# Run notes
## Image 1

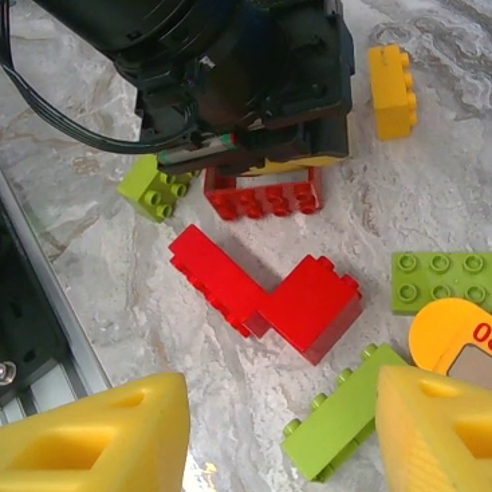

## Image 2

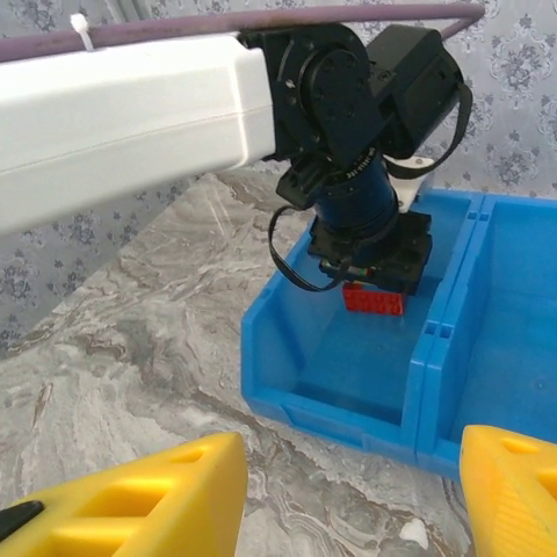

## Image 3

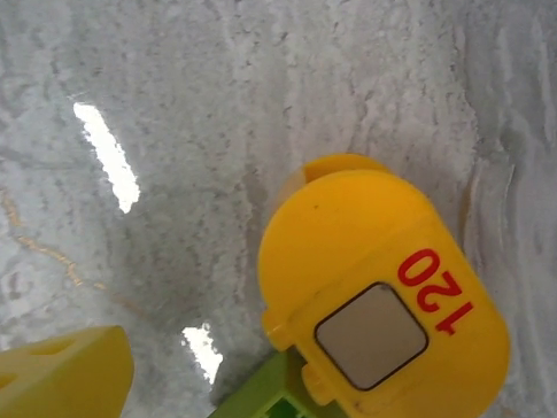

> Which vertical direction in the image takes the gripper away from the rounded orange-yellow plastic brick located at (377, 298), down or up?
Down
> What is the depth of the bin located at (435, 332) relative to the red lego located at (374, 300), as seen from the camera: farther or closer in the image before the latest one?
Closer
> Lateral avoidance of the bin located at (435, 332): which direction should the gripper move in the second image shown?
Left
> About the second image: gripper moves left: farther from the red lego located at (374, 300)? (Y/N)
Y
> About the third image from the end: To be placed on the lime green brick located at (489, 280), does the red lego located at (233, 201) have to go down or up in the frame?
Down
